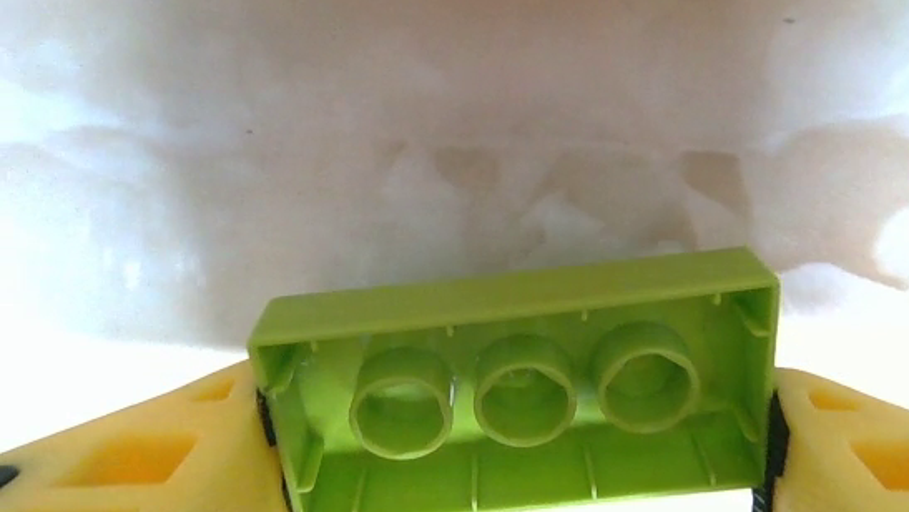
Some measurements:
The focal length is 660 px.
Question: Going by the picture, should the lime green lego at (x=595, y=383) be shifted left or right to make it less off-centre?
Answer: left

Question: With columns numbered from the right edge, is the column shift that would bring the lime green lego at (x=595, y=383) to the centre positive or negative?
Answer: positive

